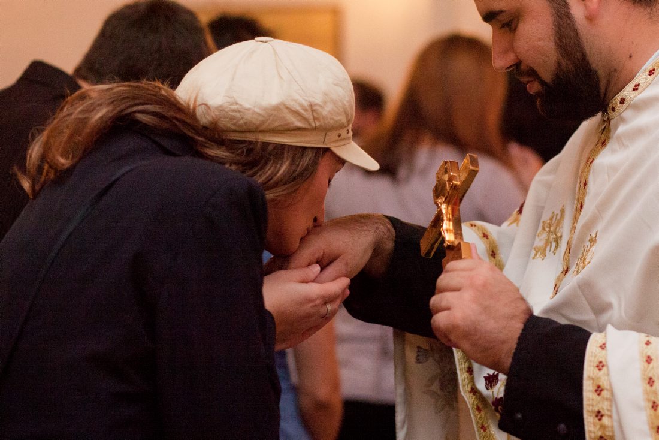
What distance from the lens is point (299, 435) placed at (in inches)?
100

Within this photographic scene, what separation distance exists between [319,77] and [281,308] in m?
0.47

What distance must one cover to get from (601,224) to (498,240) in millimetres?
507

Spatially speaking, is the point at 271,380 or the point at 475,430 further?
the point at 475,430

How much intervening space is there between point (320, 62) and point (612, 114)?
0.74m

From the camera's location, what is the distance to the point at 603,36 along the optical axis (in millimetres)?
1817

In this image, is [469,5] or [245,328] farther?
[469,5]

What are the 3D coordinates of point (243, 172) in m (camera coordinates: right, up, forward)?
(-0.17, 0.09, 1.53)

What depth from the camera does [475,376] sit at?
1948 millimetres

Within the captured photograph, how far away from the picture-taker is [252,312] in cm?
127

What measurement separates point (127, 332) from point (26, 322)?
0.55ft

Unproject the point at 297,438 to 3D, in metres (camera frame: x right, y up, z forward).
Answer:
(-0.10, -0.70, 2.53)

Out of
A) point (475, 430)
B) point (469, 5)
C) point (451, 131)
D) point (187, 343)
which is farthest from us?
point (469, 5)

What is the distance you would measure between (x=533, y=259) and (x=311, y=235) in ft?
1.93

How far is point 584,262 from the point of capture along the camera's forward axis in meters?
1.74

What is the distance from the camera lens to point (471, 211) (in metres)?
3.15

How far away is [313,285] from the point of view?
1.68 metres

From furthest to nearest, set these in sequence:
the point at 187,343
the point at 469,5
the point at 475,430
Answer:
the point at 469,5, the point at 475,430, the point at 187,343

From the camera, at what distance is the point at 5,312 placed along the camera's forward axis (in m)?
1.27

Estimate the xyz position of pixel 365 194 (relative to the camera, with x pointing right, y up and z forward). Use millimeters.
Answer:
(141, 100, 3127)

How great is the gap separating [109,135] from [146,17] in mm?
1486

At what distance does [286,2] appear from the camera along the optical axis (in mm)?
5133
